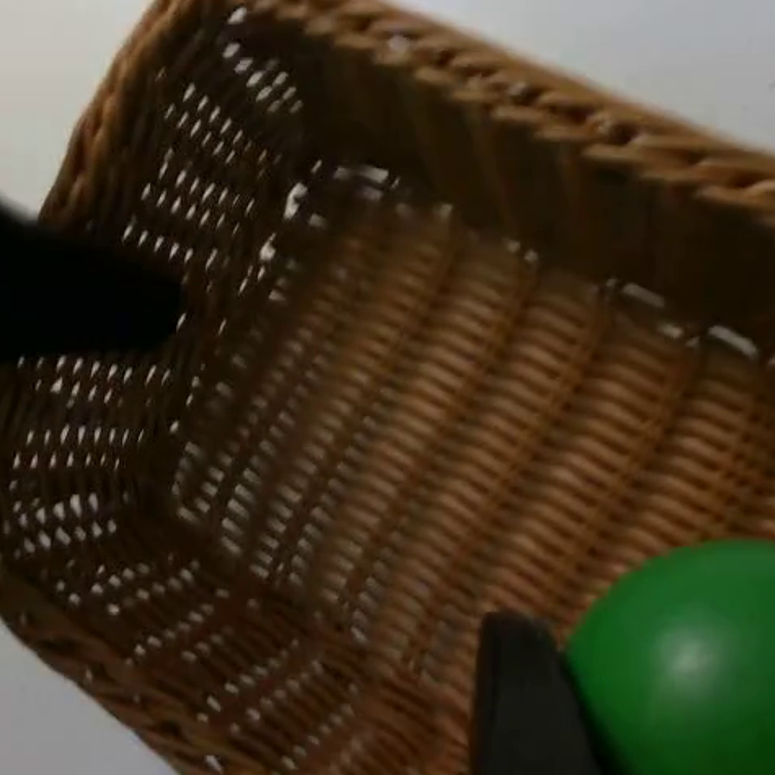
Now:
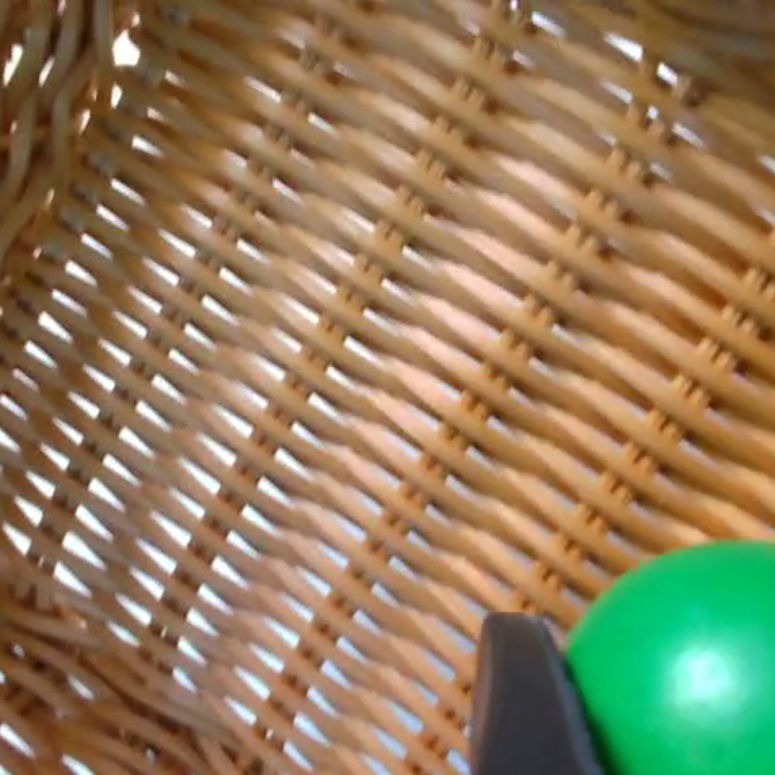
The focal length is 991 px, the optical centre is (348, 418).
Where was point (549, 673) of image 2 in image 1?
on the gripper
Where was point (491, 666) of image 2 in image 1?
on the gripper
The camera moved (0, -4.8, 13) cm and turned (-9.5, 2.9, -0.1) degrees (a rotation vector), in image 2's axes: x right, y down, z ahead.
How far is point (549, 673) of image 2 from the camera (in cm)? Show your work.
In image 1: it moves with the camera, so can't triangulate
Depth ≈ 10.0 cm
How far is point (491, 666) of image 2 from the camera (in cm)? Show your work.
In image 1: it moves with the camera, so can't triangulate
Depth ≈ 10.3 cm
